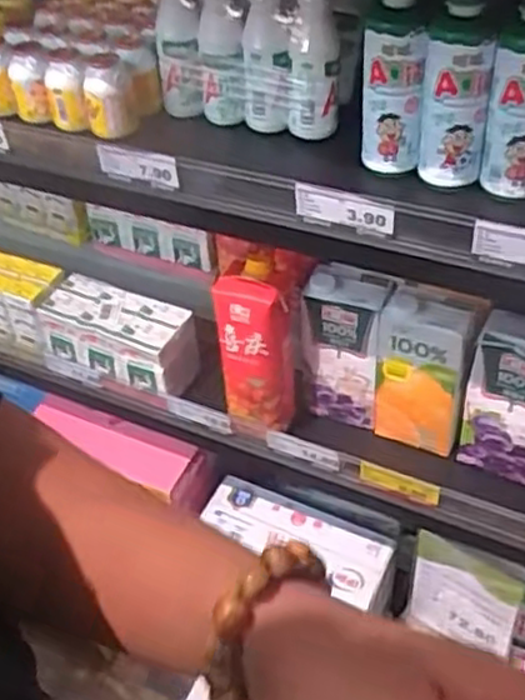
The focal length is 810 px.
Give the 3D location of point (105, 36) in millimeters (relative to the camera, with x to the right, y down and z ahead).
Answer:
(-169, -337, 856)

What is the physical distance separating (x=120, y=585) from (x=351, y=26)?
2.085 ft

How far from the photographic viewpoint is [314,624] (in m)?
0.304

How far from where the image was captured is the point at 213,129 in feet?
2.850

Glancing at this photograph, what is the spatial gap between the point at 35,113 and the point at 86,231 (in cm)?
25.7

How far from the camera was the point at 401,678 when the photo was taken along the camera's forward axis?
10.97 inches

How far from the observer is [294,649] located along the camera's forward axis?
0.299 meters

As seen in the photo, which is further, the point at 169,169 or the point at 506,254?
the point at 169,169

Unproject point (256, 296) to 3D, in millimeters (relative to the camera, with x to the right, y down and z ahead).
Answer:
(-6, -55, 837)

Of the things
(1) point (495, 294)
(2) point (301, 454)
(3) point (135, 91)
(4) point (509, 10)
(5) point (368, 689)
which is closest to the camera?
(5) point (368, 689)

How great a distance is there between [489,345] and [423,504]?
0.649ft

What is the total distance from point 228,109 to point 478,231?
31.5cm

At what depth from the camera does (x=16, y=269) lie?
1.042m

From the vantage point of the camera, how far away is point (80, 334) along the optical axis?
100.5 centimetres

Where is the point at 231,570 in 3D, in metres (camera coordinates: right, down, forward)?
(-0.012, 0.089, 0.330)

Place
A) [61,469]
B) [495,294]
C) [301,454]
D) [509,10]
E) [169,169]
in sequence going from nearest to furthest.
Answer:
[61,469], [509,10], [495,294], [169,169], [301,454]

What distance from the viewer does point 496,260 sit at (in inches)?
25.80

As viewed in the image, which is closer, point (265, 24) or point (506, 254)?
point (506, 254)

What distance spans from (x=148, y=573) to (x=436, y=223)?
0.414 meters

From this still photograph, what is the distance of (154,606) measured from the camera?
0.352 meters

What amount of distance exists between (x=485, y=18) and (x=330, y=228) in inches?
8.15

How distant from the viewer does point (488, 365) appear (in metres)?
0.836

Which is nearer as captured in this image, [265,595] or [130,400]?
[265,595]
